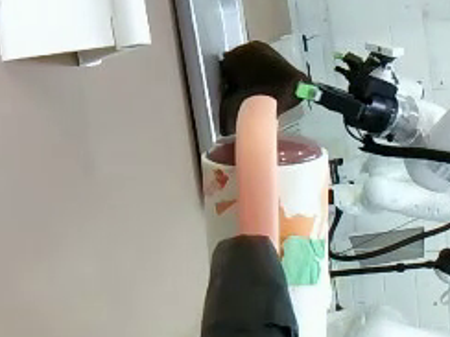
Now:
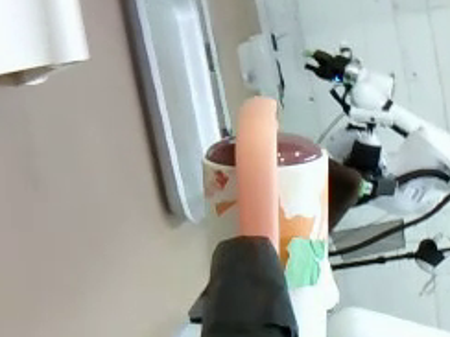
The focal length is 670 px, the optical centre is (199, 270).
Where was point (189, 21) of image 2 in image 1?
[232, 14]
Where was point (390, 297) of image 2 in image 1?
[407, 305]
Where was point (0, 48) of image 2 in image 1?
[66, 26]
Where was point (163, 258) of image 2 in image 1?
[198, 249]
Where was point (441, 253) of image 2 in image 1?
out of view
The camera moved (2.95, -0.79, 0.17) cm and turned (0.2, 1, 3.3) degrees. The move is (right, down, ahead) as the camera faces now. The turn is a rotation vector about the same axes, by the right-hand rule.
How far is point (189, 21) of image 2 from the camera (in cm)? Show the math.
Same point in image 1: (232, 14)
Lens distortion: too large to triangulate
Estimated depth: about 108.2 cm
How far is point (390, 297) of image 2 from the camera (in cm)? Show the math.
Same point in image 1: (407, 305)
Lens distortion: too large to triangulate
Estimated depth: about 384.9 cm
